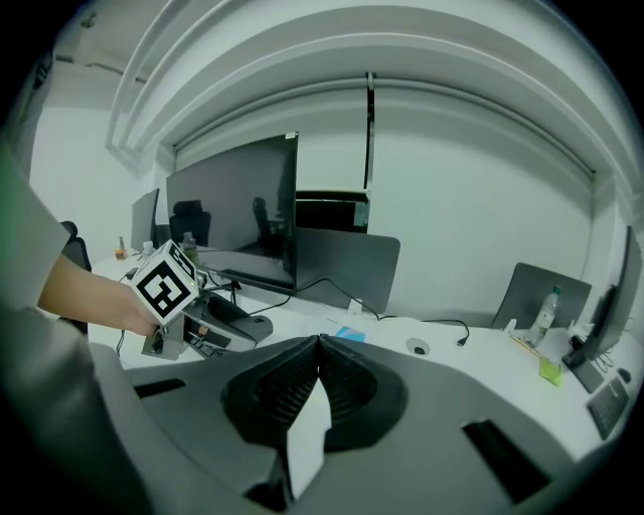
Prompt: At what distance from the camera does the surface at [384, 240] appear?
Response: 37.8 cm

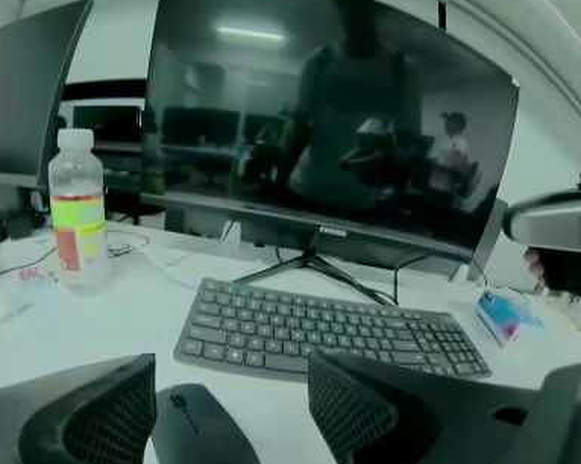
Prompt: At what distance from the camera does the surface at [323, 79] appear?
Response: 28.5 cm

